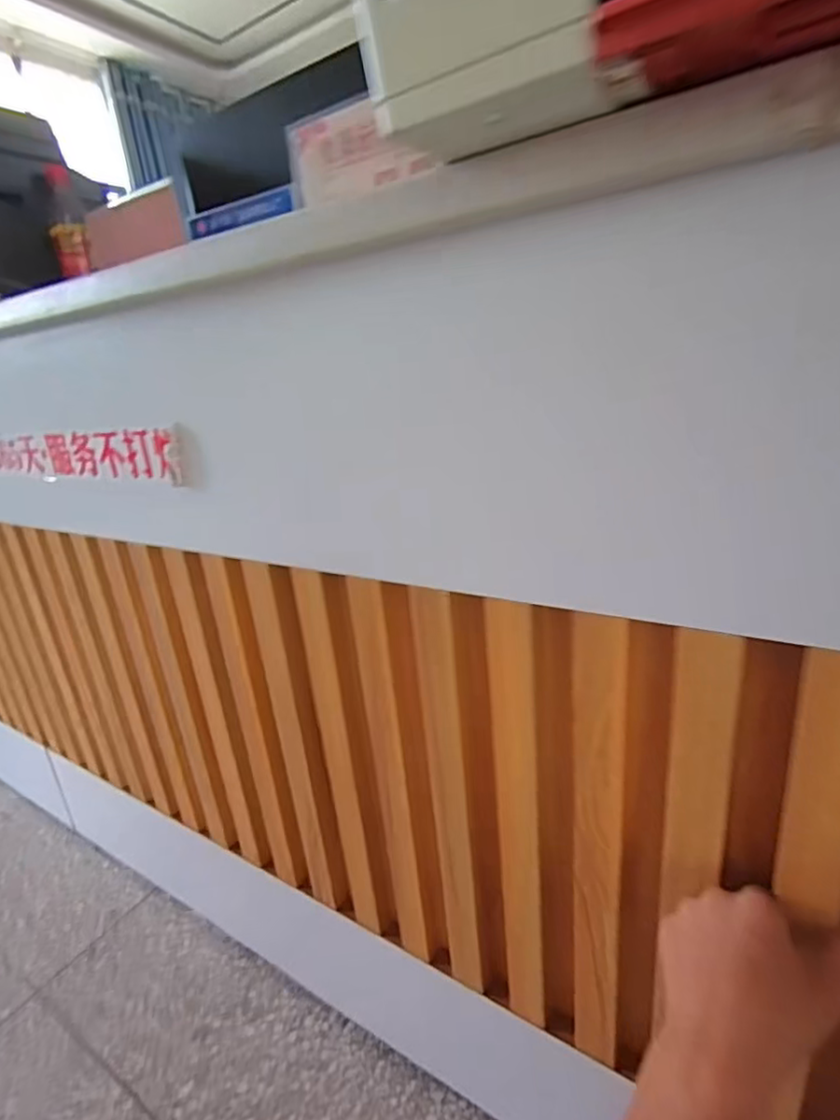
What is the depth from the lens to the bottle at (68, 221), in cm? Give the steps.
Edge pixels: (57, 164), (75, 278)
Actual span across the view ~ 18.4 cm
Span in pixels = sqrt((75 - 57)**2 + (278 - 164)**2) = 115 px
Focal length ~ 570 px
Distance from the camera = focal length * actual span / span in pixels = 570 * 18.4 / 115 = 91.2 cm
